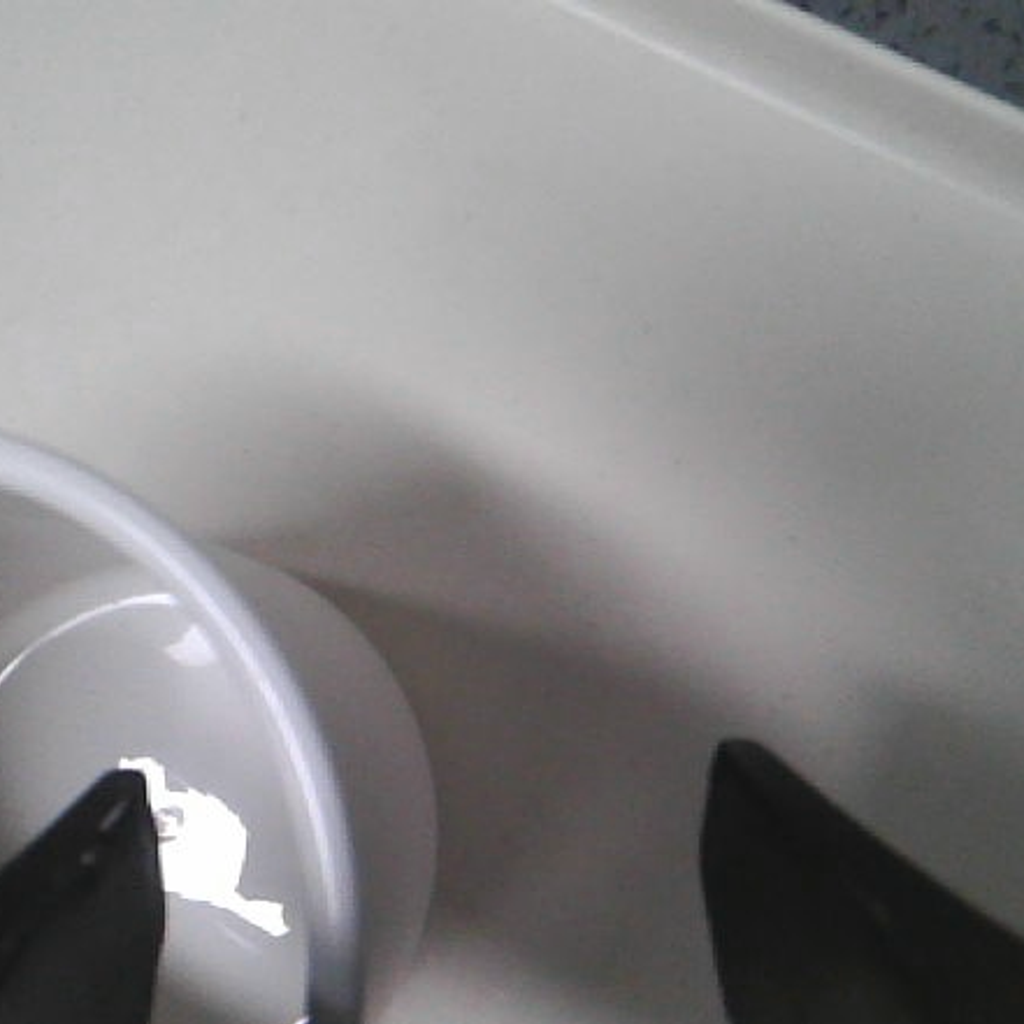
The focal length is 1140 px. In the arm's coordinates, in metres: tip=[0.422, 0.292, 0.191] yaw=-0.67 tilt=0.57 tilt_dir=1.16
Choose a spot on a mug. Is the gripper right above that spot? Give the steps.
Mug: at (244, 628)
Spot straight below the gripper: (515, 810)
Gap right in the picture ≈ -0.014 m
Gap up in the picture ≈ 0.021 m
Picture right, in the arm's axes = (cos(yaw), sin(yaw)) = (cos(-0.67), sin(-0.67)) = (0.784, -0.621)
Picture up, in the arm's axes = (-sin(yaw), cos(yaw)) = (0.621, 0.784)
Move = gap right × picture right + gap up × picture up = -0.014 × (0.784, -0.621) + 0.021 × (0.621, 0.784) = (0.002, 0.025) m
New position = tip + move = (0.422, 0.292) + (0.002, 0.025) = (0.424, 0.317) m
Distance to move = √(0.002² + 0.025²) = 0.025 m
Lined up (within 0.02 m)? 0.025 ≥ 0.02, so no
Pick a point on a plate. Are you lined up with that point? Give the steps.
Plate: at (614, 282)
Spot straight below the gripper: (515, 810)
Gap right in the picture ≈ 0.019 m
Gap up in the picture ≈ 0.082 m
Picture right, in the arm's axes = (cos(yaw), sin(yaw)) = (cos(-0.67), sin(-0.67)) = (0.784, -0.621)
Picture up, in the arm's axes = (-sin(yaw), cos(yaw)) = (0.621, 0.784)
Move = gap right × picture right + gap up × picture up = 0.019 × (0.784, -0.621) + 0.082 × (0.621, 0.784) = (0.066, 0.052) m
New position = tip + move = (0.422, 0.292) + (0.066, 0.052) = (0.488, 0.344) m
Distance to move = √(0.066² + 0.052²) = 0.084 m
Lined up (within 0.02 m)? 0.084 ≥ 0.02, so no
